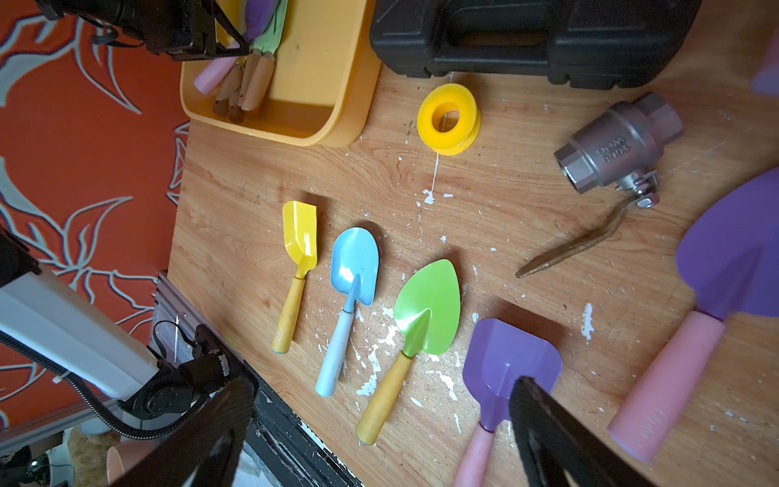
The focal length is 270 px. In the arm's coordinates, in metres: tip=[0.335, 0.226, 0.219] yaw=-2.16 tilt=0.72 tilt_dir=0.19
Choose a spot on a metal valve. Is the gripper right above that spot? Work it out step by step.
Metal valve: pixel (616, 143)
Going straight down, the gripper lands at: (491, 298)
Error right in the image ≈ 0.089 m
Error up in the image ≈ 0.114 m
Image right, in the arm's axes = (cos(yaw), sin(yaw)) = (cos(-2.16), sin(-2.16)) = (-0.556, -0.831)
Image up, in the arm's axes = (-sin(yaw), cos(yaw)) = (0.831, -0.556)
Move = error right · image right + error up · image up = 0.089 · (-0.556, -0.831) + 0.114 · (0.831, -0.556) = (0.045, -0.137) m
New position = tip + move = (0.335, 0.226) + (0.045, -0.137) = (0.380, 0.089) m
Distance to move = √(0.045² + (-0.137)²) = 0.144 m
Lined up (within 0.02 m)? 0.144 ≥ 0.02, so no
